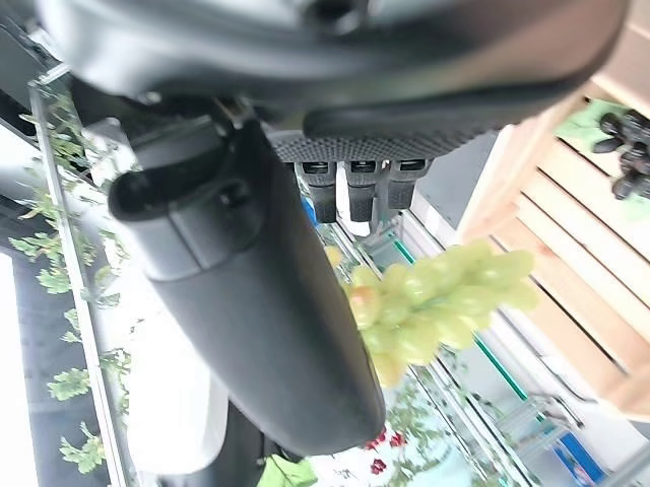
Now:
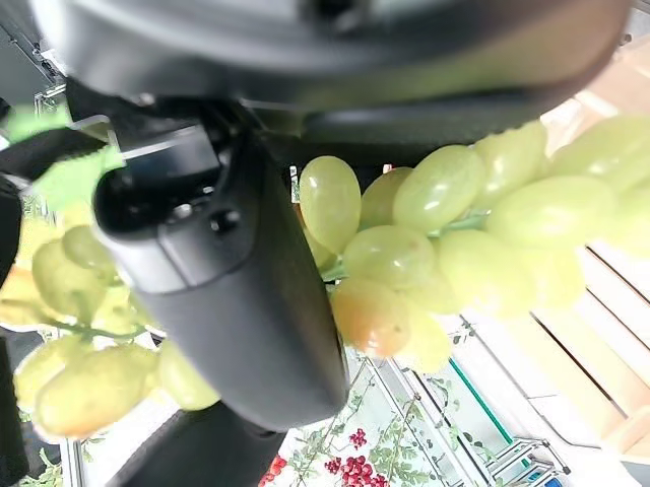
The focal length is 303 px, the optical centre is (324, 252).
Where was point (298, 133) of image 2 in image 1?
on the gripper
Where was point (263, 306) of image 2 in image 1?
moved
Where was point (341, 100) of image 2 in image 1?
on the gripper
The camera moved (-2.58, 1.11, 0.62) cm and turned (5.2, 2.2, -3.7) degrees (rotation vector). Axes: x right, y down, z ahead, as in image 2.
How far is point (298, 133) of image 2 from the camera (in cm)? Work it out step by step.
Match in image 1: it moves with the camera, so can't triangulate
Depth by eye ≈ 6.5 cm
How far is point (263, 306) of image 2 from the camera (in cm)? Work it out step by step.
Match in image 1: it moved, so can't triangulate
Depth by eye ≈ 6.6 cm
